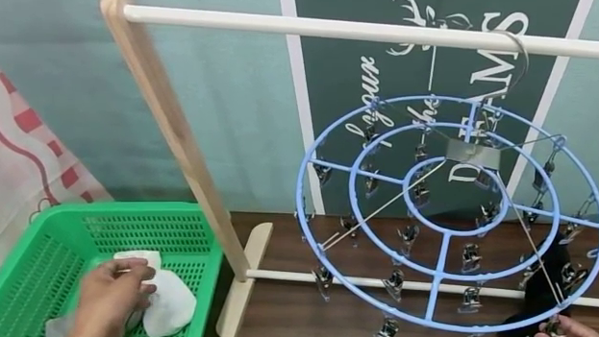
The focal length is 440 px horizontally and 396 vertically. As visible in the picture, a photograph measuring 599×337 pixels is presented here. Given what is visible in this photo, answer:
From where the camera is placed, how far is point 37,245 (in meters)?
0.670

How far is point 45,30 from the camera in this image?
563 millimetres

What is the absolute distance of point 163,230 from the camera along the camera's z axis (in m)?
0.748

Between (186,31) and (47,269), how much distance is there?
413 mm

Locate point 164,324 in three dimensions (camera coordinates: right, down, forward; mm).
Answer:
(-182, 238, 632)

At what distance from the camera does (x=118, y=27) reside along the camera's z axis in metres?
0.374

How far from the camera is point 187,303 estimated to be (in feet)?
2.161

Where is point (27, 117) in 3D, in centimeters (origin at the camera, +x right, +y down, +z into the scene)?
(-33.6, -6.7, 65.2)

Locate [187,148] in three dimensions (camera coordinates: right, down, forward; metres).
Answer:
(-0.107, -0.020, 0.473)

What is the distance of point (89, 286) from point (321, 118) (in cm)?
34.4

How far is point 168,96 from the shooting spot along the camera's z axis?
437 millimetres

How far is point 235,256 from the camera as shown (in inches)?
24.88

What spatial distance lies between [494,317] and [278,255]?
0.356m

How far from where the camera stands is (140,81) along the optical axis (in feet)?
1.350

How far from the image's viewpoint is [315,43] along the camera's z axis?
1.769 ft
